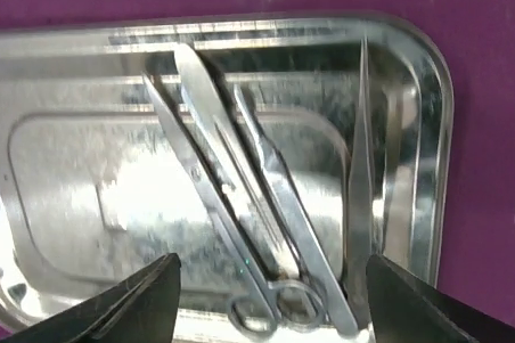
How far do I need to slide sideways to line up with the scissors @ <266, 293>? Answer in a sentence. Measured left/right from the fingertips, the scissors @ <266, 293> sit 0.004m left.
The thin silver instrument @ <315, 264> sits on which side of the fingers, left or right? Answer in a sentence. In the photo, the thin silver instrument @ <315, 264> is found to the right of the gripper.
gap between jaw tips and the tray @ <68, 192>? Answer in a sentence. Distance from the claw tips to the tray is estimated at 0.128m.
Tell me how far into the scene the thin silver instrument @ <315, 264> sits, measured from the camera. Answer in a sentence. In camera coordinates, the thin silver instrument @ <315, 264> has a depth of 0.202m.
Along the gripper's forward direction, how far do the fingertips have left to the scissors @ <266, 293>? Answer in a sentence. Along the tool axis, the scissors @ <266, 293> sit beyond the tool tip by 0.025m.
